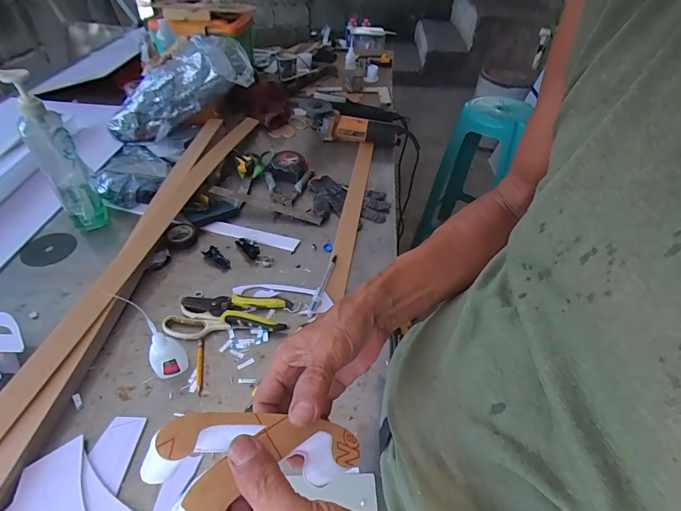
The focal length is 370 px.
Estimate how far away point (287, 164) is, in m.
0.879
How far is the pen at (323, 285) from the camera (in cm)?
65.9
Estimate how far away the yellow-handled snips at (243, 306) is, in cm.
60.9
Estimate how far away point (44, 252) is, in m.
0.694
